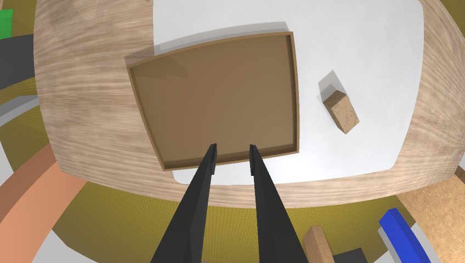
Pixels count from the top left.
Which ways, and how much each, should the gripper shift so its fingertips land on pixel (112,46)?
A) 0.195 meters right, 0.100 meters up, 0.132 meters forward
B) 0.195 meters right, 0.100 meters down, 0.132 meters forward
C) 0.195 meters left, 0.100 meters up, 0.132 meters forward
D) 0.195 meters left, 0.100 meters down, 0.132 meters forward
C
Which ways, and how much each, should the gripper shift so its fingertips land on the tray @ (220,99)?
0.020 meters left, 0.001 meters up, 0.129 meters forward
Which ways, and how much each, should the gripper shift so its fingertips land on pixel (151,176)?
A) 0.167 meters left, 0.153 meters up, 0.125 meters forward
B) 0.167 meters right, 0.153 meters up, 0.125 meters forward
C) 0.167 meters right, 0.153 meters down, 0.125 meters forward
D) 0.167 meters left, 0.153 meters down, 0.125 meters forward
D
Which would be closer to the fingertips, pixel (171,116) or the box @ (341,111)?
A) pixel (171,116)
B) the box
A
